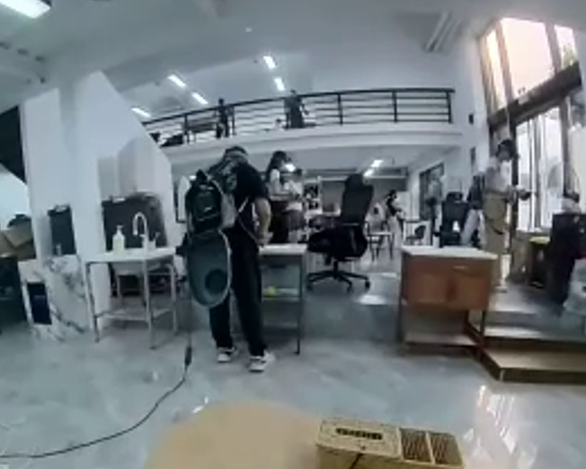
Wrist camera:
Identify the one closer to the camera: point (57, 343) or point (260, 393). point (260, 393)
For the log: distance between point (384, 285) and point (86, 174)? 3.45 m
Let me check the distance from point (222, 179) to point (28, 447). 2.17 m
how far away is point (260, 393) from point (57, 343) 2.19 m
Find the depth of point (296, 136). 8.86 m
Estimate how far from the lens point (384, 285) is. 3.95 m
